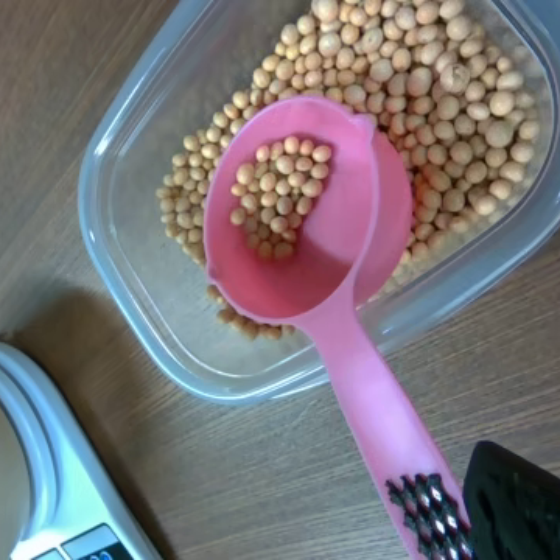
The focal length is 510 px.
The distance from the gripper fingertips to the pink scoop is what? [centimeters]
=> 9.9
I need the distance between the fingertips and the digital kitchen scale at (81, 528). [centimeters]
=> 29.2
